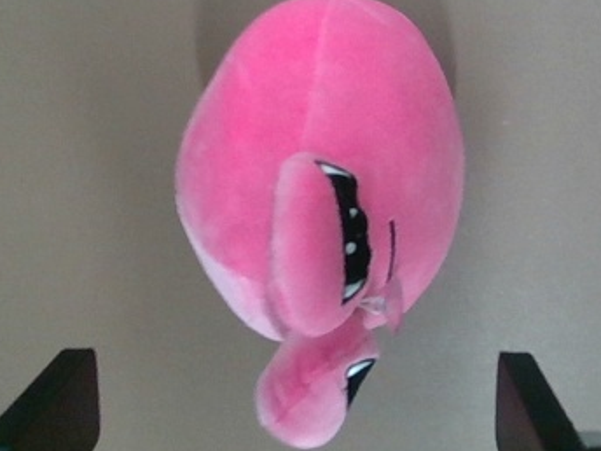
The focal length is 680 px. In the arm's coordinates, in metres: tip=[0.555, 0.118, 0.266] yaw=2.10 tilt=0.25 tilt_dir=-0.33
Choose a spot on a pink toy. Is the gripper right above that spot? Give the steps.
Pink toy: at (322, 158)
Spot straight below the gripper: (356, 253)
Error right in the picture ≈ -0.015 m
Error up in the picture ≈ 0.031 m
Picture right, in the arm's axes = (cos(yaw), sin(yaw)) = (cos(2.10), sin(2.10)) = (-0.505, 0.863)
Picture up, in the arm's axes = (-sin(yaw), cos(yaw)) = (-0.863, -0.505)
Move = error right × picture right + error up × picture up = -0.015 × (-0.505, 0.863) + 0.031 × (-0.863, -0.505) = (-0.019, -0.029) m
Target = tip + move = (0.555, 0.118) + (-0.019, -0.029) = (0.536, 0.089) m
Length of the move = √((-0.019)² + (-0.029)²) = 0.035 m
Lined up (within 0.02 m)? 0.035 ≥ 0.02, so no
